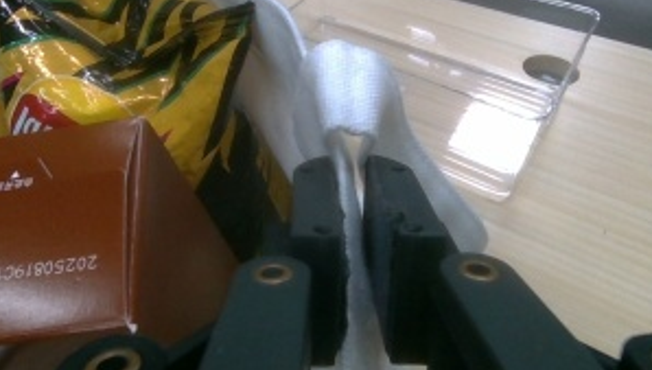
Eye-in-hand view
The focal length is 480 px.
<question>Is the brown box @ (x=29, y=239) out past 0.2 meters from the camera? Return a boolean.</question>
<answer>false</answer>
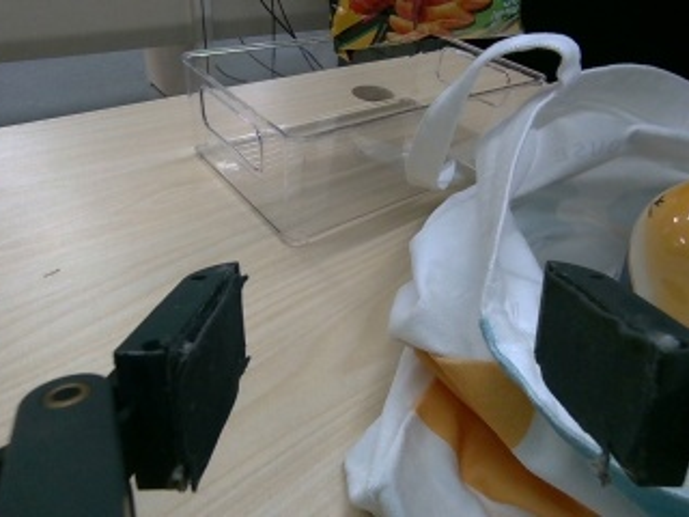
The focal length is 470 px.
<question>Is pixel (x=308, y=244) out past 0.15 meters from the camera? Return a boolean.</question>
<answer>true</answer>
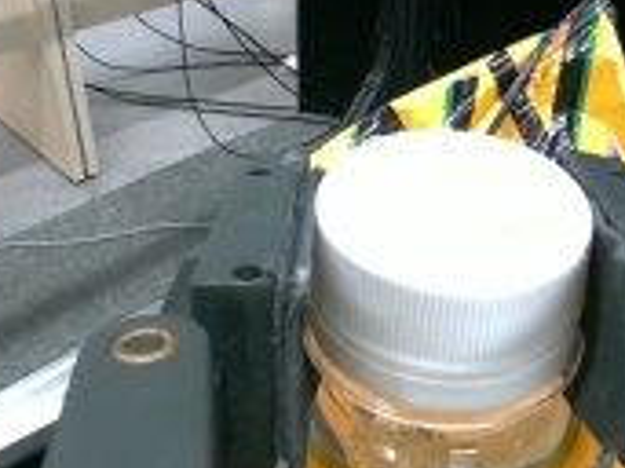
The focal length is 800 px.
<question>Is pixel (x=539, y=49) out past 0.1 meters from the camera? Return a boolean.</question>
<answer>true</answer>
